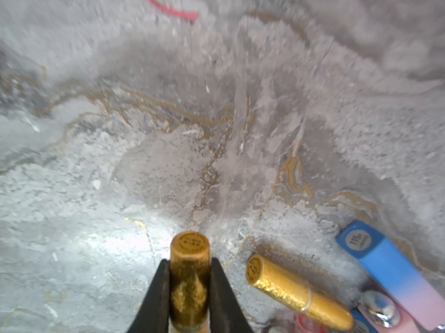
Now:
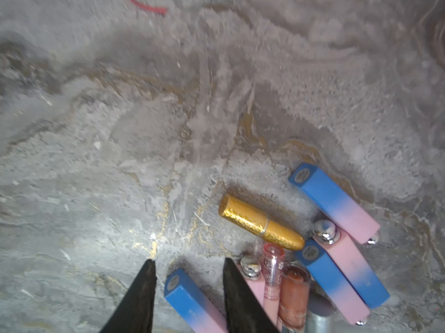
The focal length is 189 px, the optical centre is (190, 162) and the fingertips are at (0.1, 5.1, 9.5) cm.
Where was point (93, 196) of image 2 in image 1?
[88, 245]
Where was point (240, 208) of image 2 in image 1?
[277, 278]
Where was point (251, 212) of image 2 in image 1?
[290, 283]
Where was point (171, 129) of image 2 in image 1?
[192, 170]
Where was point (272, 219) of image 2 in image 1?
[315, 292]
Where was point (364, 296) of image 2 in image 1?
out of view
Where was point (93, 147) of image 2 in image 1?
[91, 187]
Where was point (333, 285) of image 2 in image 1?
out of view
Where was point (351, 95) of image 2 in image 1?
[428, 140]
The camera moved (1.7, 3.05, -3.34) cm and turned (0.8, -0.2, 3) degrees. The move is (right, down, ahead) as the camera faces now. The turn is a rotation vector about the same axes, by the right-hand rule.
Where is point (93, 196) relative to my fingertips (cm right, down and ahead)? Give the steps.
Match in image 1: (88, 245)
Lens distortion: small
With the camera's turn undone = (88, 245) rotated by (-0.8, 0.2, -3) degrees = (93, 253)
Shift in y = 253 - 196 = 57 px
Pixels from centre = 253 - 162 = 91 px
Depth = (focal length · move down - pixels from centre · move ahead) / shift = (189 · 3.05 - 91 · (-3.34)) / 57 = (576.45 - (-303.94)) / 57 = 880.39 / 57 = 15.4 cm
Right of the camera ≈ -7.9 cm
Down from the camera ≈ 2.6 cm
Offset = (right, down, depth) - fingertips = (-7.9, 2.6, 15.4) - (0.1, 5.1, 9.5) = (-8.0, -2.5, 5.9) cm
Between the fingers? no
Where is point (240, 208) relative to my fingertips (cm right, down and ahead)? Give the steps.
Match in image 1: (277, 278)
Lens distortion: small
With the camera's turn undone = (277, 278) rotated by (-0.8, 0.2, -3) degrees = (285, 277)
Shift in y = 277 - 208 = 69 px
Pixels from centre = 277 - 162 = 115 px
Depth = (focal length · move down - pixels from centre · move ahead) / shift = (189 · 3.05 - 115 · (-3.34)) / 69 = (576.45 - (-384.1)) / 69 = 960.55 / 69 = 13.9 cm
Right of the camera ≈ 3.7 cm
Down from the camera ≈ 3.2 cm
Offset = (right, down, depth) - fingertips = (3.7, 3.2, 13.9) - (0.1, 5.1, 9.5) = (3.6, -1.9, 4.4) cm
Between the fingers? no
